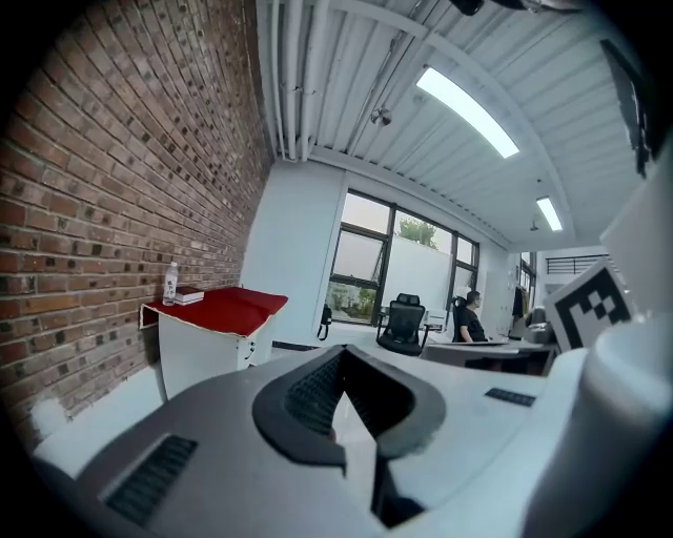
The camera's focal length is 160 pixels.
Q: Am I right that point (408, 129) is closer to the camera than point (374, 324), or not? True or false?
A: True.
Q: Determine whether point (249, 137) is located at a distance greater than 0.7 m from the camera. True or false?
A: True.
Q: Depth of point (297, 334) from the viewer?
A: 2.00 m.
Q: What distance separates point (298, 319) from the camera?
A: 2.01 m.
Q: As seen in the photo, which lies farther from the camera: point (218, 269) or point (269, 282)?
A: Point (269, 282).
Q: How far is it from point (408, 129) over to point (269, 282)?
A: 2.59 m.
